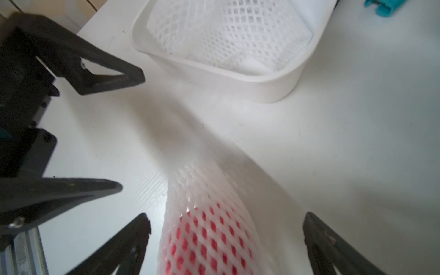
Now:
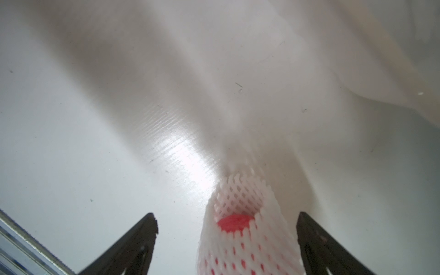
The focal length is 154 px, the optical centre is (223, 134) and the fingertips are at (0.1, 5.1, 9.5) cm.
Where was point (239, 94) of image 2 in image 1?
[200, 127]
